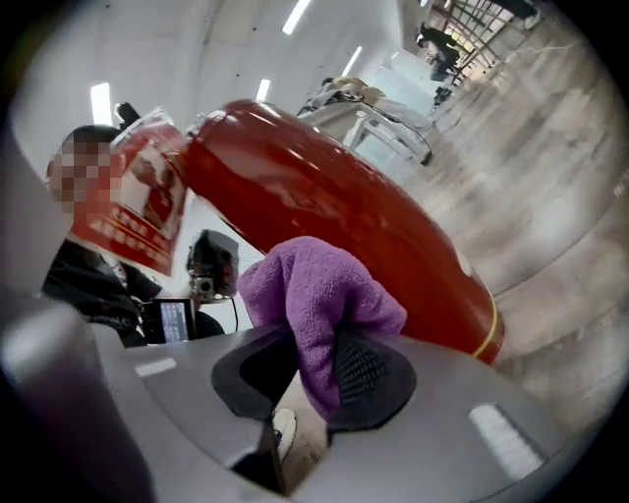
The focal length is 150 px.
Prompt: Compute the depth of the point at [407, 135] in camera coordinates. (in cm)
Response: The depth is 87.5 cm.

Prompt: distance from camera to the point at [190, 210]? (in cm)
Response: 233.2 cm, roughly.

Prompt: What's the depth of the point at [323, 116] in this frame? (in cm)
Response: Approximately 70.8 cm.

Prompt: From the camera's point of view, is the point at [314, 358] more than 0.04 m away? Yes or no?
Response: yes

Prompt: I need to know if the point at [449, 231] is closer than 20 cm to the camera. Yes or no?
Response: no

